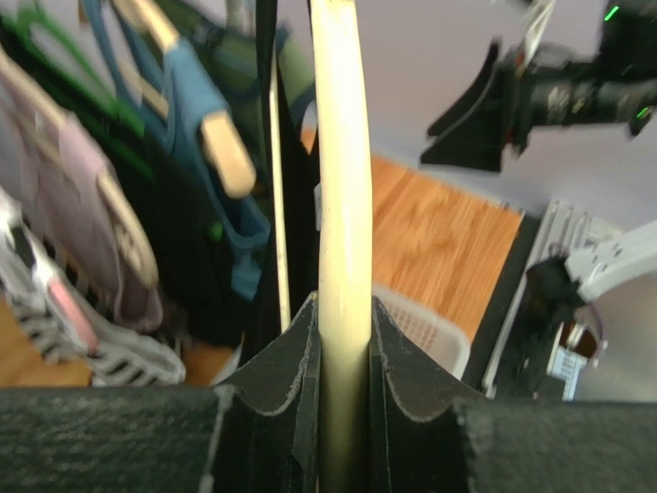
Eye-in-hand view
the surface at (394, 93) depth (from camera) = 37.8in.
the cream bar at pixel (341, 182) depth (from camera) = 4.3in.
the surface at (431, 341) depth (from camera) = 25.6in.
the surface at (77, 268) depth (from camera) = 22.5in.
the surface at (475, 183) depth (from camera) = 38.1in.
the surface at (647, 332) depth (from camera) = 29.4in.
